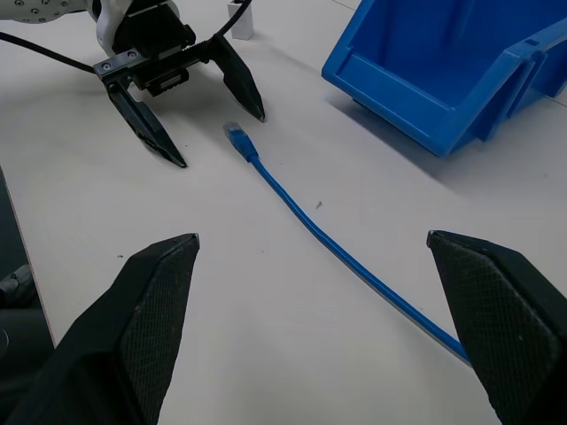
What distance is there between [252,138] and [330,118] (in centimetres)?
6.8

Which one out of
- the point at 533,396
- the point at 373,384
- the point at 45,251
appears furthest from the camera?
the point at 45,251

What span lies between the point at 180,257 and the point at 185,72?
243 millimetres

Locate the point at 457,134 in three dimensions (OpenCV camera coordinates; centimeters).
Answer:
(10.9, -4.8, 21.2)

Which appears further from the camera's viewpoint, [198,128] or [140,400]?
[198,128]

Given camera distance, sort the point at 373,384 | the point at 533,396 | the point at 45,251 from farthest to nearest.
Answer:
the point at 45,251
the point at 373,384
the point at 533,396

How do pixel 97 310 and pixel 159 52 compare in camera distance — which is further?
pixel 159 52

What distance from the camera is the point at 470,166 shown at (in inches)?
9.68

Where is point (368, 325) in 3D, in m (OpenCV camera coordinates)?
(0.045, 0.056, 0.173)

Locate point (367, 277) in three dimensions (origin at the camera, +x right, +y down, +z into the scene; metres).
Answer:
(0.047, 0.035, 0.185)

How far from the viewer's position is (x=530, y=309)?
0.06 meters

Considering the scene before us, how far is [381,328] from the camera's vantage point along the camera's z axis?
17.2cm

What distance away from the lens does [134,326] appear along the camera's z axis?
2.42 inches

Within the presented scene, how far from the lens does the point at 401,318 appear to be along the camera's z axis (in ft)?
0.57

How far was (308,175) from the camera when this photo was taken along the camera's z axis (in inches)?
9.61

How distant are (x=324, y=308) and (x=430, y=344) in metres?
0.05

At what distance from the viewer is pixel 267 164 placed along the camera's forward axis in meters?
0.25

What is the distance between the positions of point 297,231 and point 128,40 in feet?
0.60

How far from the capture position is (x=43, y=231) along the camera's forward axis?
0.23 metres

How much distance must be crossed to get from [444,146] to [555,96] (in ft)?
0.49

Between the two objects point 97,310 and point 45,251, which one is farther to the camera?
point 45,251

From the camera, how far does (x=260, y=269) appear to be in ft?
0.65

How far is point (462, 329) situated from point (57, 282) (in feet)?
0.69
